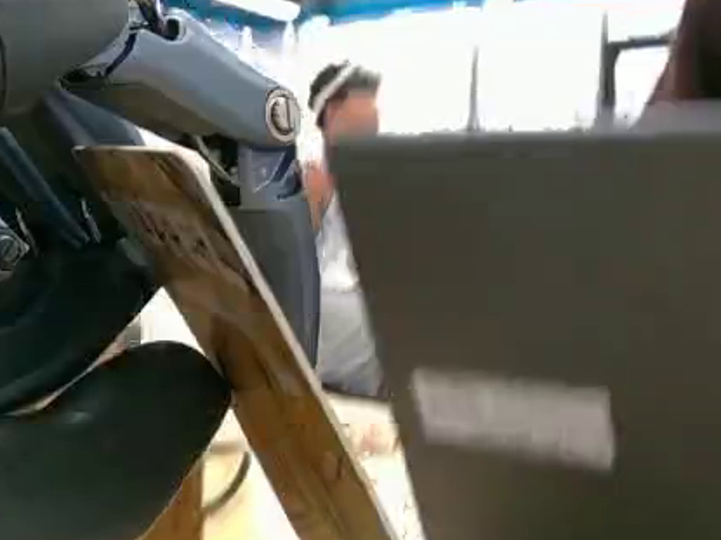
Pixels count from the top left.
Operator: Report the point-to-point distance between the spot at pixel (231, 476) and the spot at pixel (395, 384). Use cm.
Robot: 23.5 cm.
Operator: The spot at pixel (395, 384) is it farther from camera than the spot at pixel (372, 424)? Write 1 for yes and 0 for no.
Robot: 0
Operator: Say the depth of the spot at pixel (353, 204). Use cm.
Robot: 23.8 cm.
Operator: How far away does the spot at pixel (231, 476) sit from the point where this was shot in cm?
Robot: 47.2 cm.
